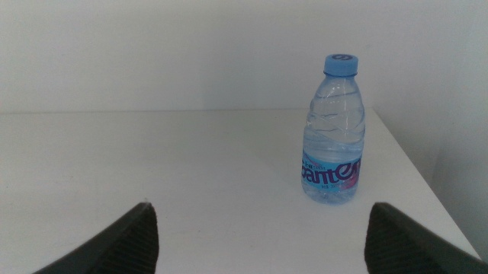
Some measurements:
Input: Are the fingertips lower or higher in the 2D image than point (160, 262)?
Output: The fingertips are higher in the 2D image.
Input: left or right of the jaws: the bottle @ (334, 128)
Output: Right for the bottle @ (334, 128).
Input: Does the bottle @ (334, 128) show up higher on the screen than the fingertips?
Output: Yes.
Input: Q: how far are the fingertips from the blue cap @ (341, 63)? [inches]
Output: It measures 10 inches.
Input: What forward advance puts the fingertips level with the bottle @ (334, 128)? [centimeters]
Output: Close to 24 centimeters.
